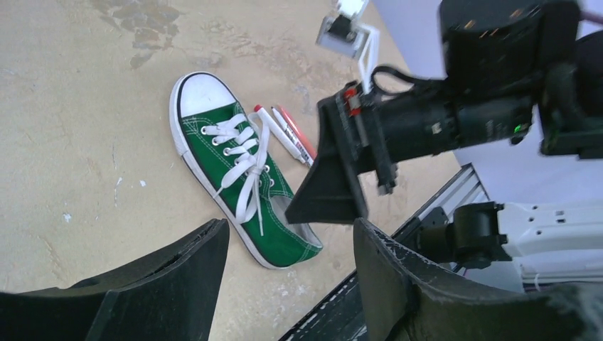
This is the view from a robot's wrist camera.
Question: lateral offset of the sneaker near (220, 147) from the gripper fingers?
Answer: 8.8 cm to the left or so.

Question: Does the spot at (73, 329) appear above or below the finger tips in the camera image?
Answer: The spot at (73, 329) appears below the finger tips in the camera image.

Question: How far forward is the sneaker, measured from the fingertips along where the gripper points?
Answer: It's 17.3 cm.

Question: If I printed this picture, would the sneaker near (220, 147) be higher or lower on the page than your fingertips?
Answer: The sneaker near (220, 147) is higher in the picture.

